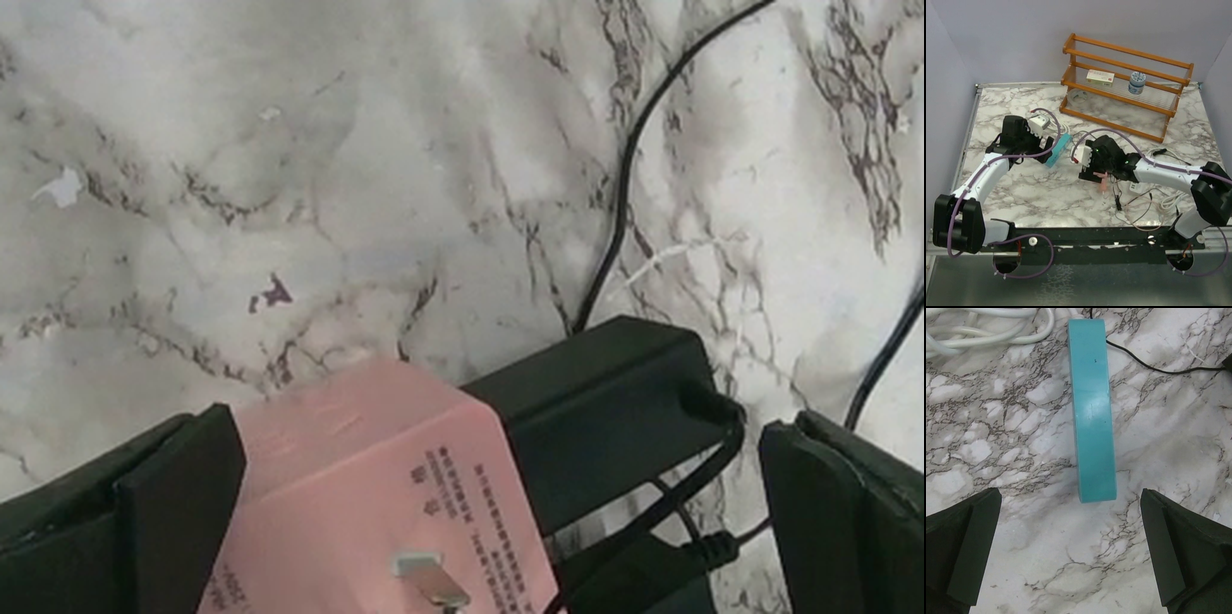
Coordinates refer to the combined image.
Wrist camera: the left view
Query: distance gripper fingertips→the pink plug at (388, 572)?
Result: Approx. 3 centimetres.
